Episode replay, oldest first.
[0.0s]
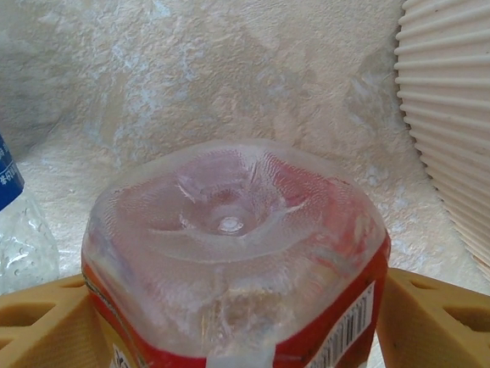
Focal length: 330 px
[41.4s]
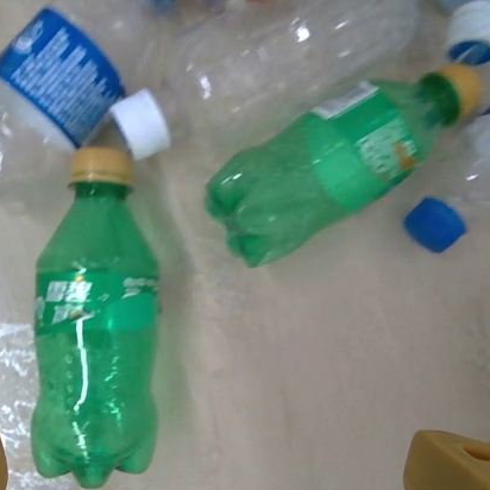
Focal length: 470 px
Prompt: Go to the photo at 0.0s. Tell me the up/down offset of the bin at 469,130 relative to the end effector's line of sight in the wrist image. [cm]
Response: up by 4.1 cm

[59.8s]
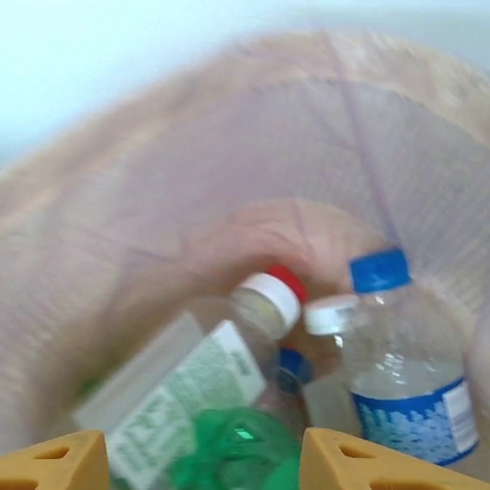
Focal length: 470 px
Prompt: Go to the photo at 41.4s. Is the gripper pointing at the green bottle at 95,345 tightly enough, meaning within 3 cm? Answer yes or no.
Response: no

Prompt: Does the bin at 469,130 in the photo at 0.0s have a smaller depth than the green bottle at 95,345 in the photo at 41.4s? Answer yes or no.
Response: yes

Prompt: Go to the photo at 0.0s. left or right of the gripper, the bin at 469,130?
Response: right

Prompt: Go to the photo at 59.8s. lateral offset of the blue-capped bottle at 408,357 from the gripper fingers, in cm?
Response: right by 10.6 cm

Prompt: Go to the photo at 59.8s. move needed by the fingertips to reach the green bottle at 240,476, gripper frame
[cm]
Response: right by 1.6 cm, down by 10.6 cm and forward by 8.6 cm

